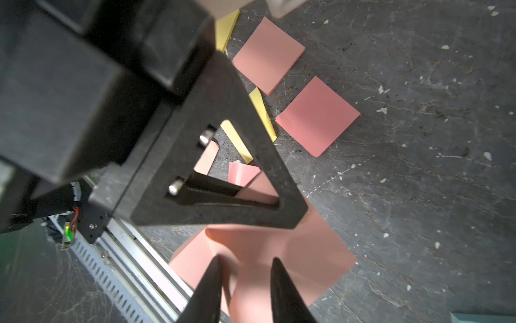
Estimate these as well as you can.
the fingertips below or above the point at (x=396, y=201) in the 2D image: below
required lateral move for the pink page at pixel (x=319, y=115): right
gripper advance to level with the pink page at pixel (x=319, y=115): 18.0 cm
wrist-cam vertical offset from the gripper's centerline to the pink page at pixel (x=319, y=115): 3.2 cm up
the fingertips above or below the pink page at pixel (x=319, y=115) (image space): below
